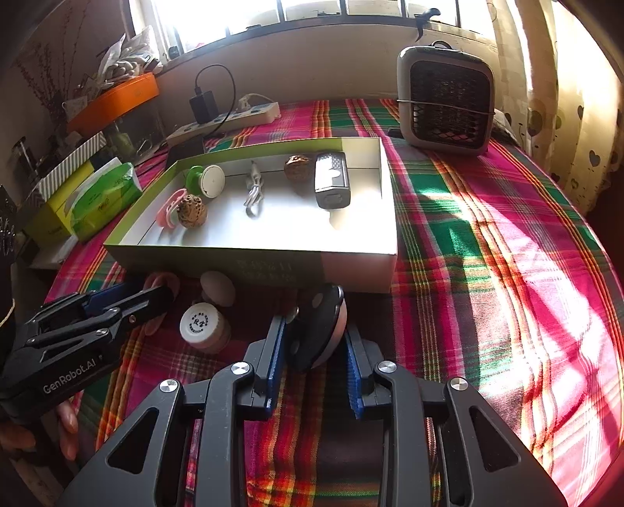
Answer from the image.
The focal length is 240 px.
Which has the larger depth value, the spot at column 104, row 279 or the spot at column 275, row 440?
The spot at column 104, row 279.
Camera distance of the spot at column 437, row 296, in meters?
~0.130 m.
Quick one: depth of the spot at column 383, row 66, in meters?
~0.393 m.
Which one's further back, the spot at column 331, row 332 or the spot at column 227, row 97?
The spot at column 227, row 97.
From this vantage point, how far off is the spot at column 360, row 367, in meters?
~0.079 m.
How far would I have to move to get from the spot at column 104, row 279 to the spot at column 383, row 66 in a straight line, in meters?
~0.640 m.
